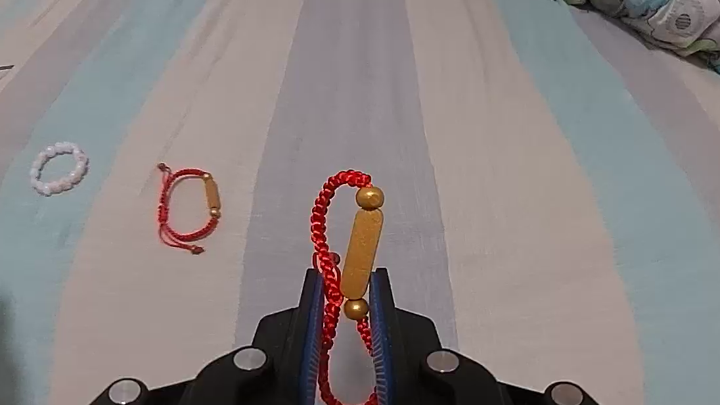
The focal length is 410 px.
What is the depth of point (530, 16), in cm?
55.2
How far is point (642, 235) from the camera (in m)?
0.302
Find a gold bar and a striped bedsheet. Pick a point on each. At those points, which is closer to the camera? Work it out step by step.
Gold bar: at (366, 227), depth ≈ 11.8 cm
Striped bedsheet: at (622, 221), depth ≈ 31.2 cm
Depths: 11.8 < 31.2
Closer: gold bar
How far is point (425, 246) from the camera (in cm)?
29.9
